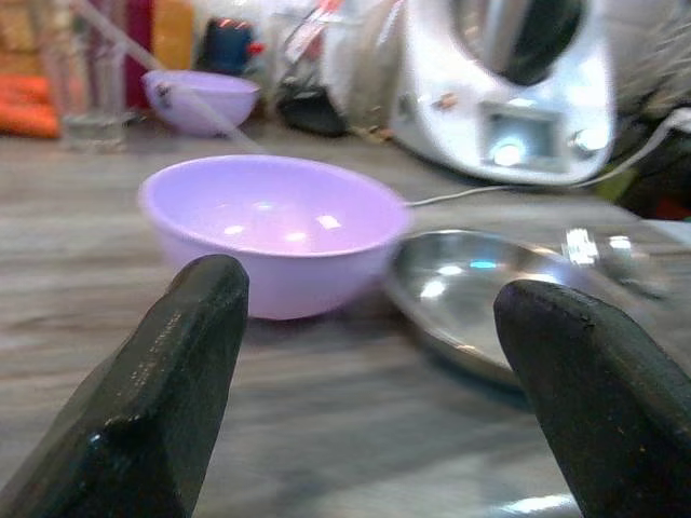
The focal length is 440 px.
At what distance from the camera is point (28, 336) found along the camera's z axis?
20.9 cm

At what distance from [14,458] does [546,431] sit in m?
0.18

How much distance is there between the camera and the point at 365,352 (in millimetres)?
237

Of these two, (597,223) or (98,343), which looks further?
(597,223)

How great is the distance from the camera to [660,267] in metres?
0.41

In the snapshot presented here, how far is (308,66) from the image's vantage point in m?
0.68

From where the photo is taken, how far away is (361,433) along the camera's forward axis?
191 mm

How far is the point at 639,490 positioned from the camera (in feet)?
0.20

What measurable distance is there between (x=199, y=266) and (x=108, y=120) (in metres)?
0.45

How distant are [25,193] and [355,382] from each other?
0.31 meters

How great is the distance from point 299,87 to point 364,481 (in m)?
0.61

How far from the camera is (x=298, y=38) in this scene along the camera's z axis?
0.66 meters

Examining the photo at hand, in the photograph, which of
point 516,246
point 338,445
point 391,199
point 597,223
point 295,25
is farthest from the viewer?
point 295,25

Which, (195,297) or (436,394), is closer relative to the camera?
(195,297)

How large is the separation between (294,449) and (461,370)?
0.333ft

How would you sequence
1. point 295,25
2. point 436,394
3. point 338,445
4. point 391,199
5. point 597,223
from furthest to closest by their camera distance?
point 295,25 → point 597,223 → point 391,199 → point 436,394 → point 338,445

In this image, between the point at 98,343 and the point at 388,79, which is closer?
the point at 98,343

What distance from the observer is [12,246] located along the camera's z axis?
0.906 ft

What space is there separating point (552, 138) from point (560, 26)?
0.13 meters

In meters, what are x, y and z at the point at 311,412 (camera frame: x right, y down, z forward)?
(-0.018, 0.069, 0.196)

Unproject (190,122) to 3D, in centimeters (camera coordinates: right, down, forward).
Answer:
(-19.8, -16.7, 54.0)

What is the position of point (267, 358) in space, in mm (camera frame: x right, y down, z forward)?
(-42, 51, 222)

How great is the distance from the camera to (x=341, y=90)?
2.286ft
